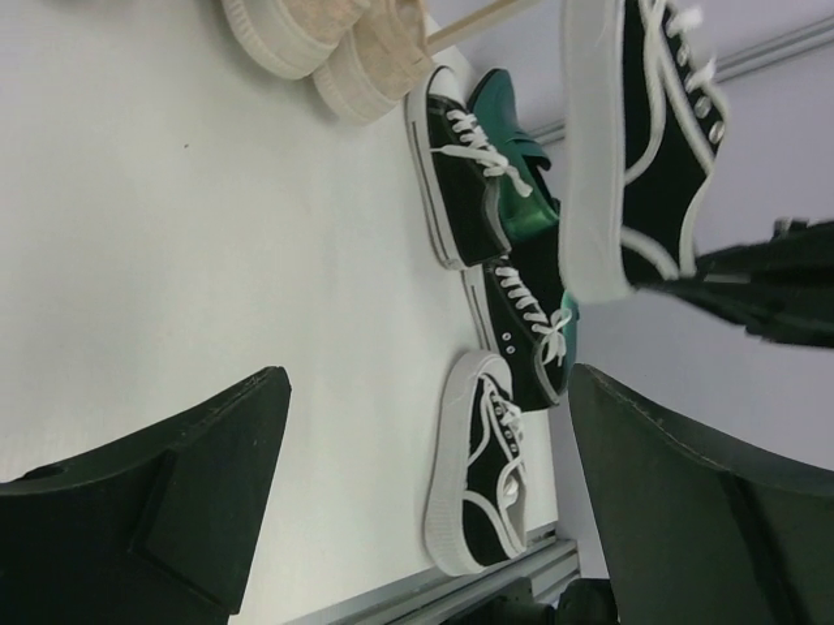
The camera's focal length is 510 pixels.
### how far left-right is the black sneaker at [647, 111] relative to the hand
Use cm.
Right 12.0 centimeters.

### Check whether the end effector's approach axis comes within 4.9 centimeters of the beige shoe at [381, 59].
Nope.

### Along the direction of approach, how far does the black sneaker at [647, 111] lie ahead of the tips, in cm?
18.4 centimeters.

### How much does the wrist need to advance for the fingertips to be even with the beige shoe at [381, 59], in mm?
335 millimeters.

